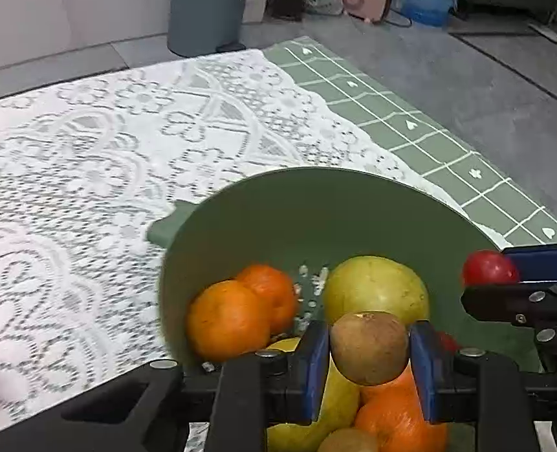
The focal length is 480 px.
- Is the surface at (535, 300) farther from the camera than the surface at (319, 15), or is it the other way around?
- The surface at (319, 15)
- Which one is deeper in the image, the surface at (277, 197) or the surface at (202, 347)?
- The surface at (277, 197)
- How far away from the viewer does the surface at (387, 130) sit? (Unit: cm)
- 51.5 centimeters
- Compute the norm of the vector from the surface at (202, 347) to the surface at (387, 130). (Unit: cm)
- 35.9 centimeters
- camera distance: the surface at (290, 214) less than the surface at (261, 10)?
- Yes
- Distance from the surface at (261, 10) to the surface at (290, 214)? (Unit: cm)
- 168.5 centimeters
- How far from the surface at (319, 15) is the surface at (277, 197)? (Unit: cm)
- 192.6 centimeters
